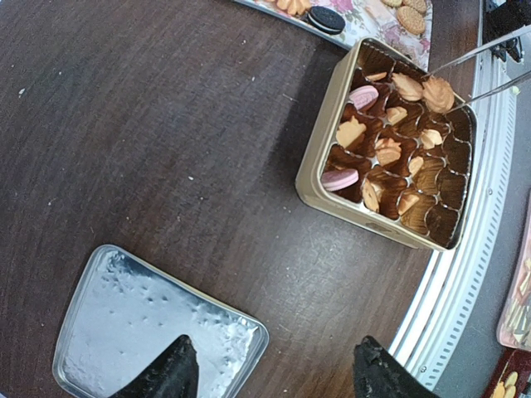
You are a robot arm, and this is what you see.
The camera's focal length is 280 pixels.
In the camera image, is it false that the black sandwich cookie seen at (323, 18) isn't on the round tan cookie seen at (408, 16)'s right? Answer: no
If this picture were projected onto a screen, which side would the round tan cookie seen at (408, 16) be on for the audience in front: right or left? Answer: right
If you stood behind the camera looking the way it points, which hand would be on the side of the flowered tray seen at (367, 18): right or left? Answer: right
